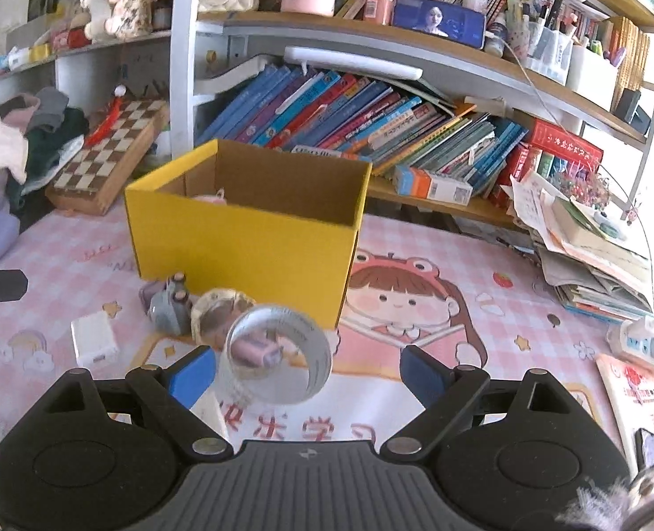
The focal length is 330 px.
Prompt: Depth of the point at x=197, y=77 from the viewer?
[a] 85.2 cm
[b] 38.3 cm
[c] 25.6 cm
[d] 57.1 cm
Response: [d] 57.1 cm

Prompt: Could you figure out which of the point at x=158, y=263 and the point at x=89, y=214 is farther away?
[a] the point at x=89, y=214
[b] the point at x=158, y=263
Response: [a] the point at x=89, y=214

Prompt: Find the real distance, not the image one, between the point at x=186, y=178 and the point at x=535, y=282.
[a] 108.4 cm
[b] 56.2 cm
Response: [b] 56.2 cm

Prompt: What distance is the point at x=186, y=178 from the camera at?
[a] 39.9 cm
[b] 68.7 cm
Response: [a] 39.9 cm

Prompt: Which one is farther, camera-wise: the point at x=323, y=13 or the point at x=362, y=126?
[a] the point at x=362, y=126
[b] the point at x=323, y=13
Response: [a] the point at x=362, y=126

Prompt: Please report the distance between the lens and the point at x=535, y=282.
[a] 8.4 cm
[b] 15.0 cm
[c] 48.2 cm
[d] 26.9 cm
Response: [c] 48.2 cm

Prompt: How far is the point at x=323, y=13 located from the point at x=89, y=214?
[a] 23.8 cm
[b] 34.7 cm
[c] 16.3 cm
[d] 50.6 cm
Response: [d] 50.6 cm

